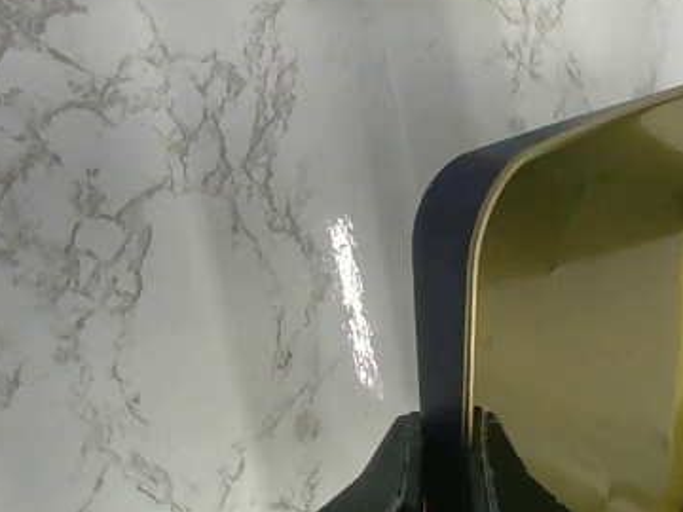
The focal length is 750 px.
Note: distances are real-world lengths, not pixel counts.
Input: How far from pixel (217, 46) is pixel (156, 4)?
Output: roughly 25 millimeters
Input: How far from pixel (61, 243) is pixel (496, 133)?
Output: roughly 217 millimeters
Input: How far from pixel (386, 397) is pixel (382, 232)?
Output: roughly 75 millimeters
